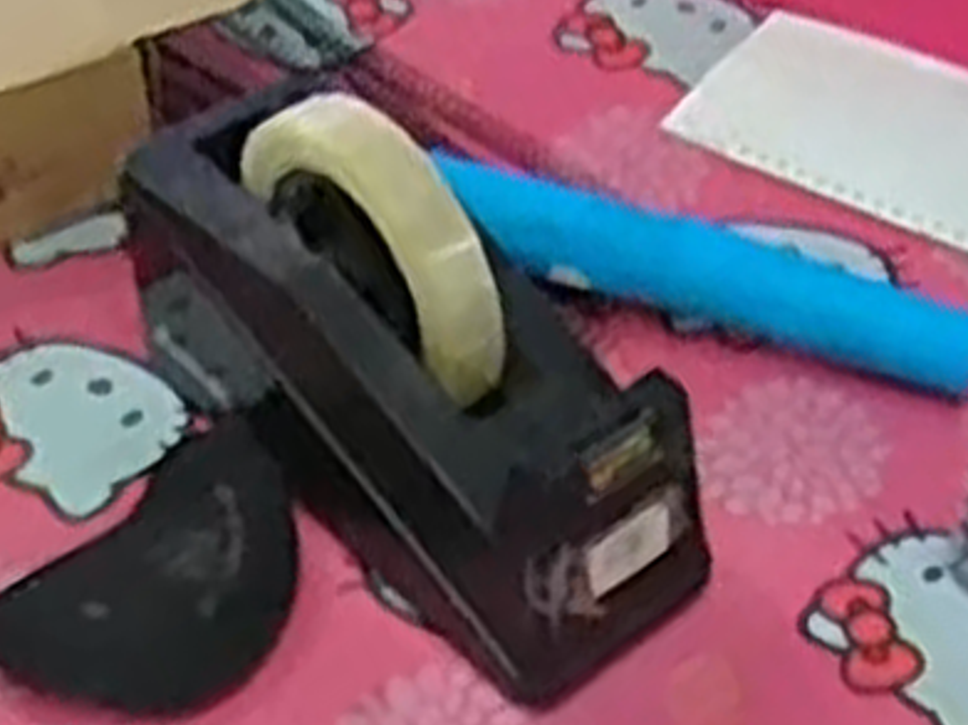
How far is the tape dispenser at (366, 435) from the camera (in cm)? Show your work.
Opposite edges: (161, 130), (676, 617)
Physical size ≈ 21.6 cm
Size in the image = √((676 - 161)² + (617 - 130)²) = 709 px
Focal length ≈ 1950 px
Distance from the camera = focal length · physical size / size in the image = 1950 · 21.6 / 709 = 59.4 cm
